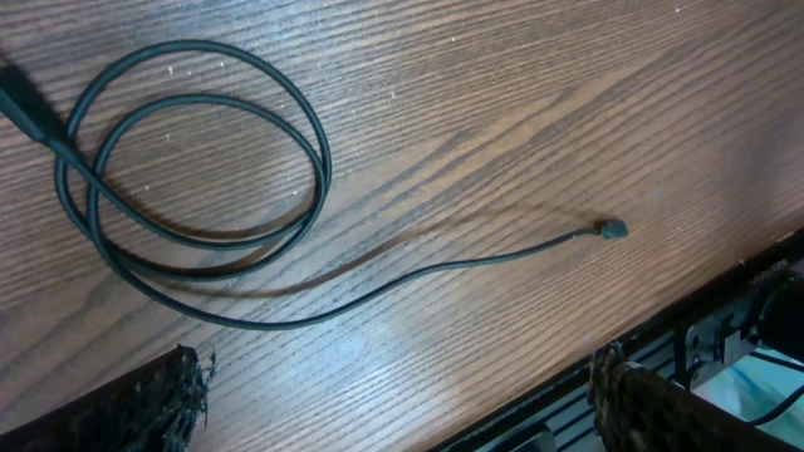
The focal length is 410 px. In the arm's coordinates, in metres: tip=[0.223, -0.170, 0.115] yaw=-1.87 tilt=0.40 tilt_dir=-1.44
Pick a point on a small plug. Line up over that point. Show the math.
Small plug: pixel (612, 229)
Going straight down, the gripper lands at: (313, 226)
Error right in the image ≈ 0.202 m
Error up in the image ≈ -0.020 m
Image right, in the arm's axes = (cos(yaw), sin(yaw)) = (cos(-1.87), sin(-1.87)) = (-0.295, -0.956)
Image up, in the arm's axes = (-sin(yaw), cos(yaw)) = (0.956, -0.295)
Move = error right × image right + error up × image up = 0.202 × (-0.295, -0.956) + (-0.020) × (0.956, -0.295) = (-0.079, -0.187) m
Goal = tip + move = (0.223, -0.170) + (-0.079, -0.187) = (0.144, -0.357) m
Distance to move = √((-0.079)² + (-0.187)²) = 0.203 m
Lined up already (within 0.02 m)? 0.203 ≥ 0.02, so no
